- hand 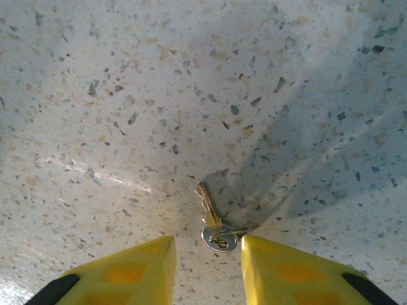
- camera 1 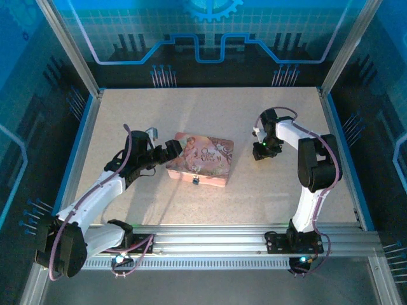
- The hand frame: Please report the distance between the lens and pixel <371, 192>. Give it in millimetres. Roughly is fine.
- Relative to the camera, pixel <371, 192> sits at a depth of 85 mm.
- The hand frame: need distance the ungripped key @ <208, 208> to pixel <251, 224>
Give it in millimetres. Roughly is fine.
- Measured point to point, the ungripped key @ <208, 208> and pixel <251, 224> are 18 mm apart.
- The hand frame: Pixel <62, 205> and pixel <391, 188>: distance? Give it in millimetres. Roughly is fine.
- As the crow flies, pixel <62, 205> to pixel <391, 188> is 124 mm.
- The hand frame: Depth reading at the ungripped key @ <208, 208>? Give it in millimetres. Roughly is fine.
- The z-distance from the camera to the ungripped key @ <208, 208> is 93 mm.
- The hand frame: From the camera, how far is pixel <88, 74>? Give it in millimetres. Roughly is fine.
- Pixel <88, 74> lies at roughly 81 mm from the camera.
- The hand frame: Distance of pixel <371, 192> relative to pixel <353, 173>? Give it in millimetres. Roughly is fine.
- The vector from pixel <353, 173> to pixel <371, 192> has a length of 10 mm.
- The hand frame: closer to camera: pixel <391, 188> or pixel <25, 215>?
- Of pixel <391, 188> and pixel <25, 215>, nearest the camera position is pixel <391, 188>.
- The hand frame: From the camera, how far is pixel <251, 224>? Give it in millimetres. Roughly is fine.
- The depth at pixel <251, 224> is 95 mm.
